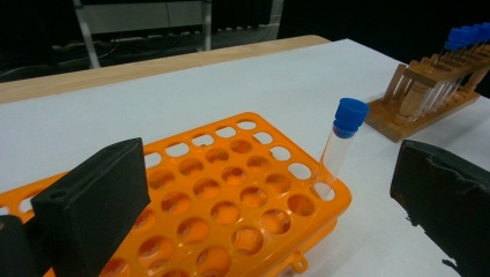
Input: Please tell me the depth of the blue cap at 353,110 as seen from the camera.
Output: 13.4 centimetres
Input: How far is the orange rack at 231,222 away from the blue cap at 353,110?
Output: 9.7 centimetres
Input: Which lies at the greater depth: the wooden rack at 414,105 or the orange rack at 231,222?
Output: the wooden rack
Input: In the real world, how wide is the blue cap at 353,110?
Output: 1.5 centimetres
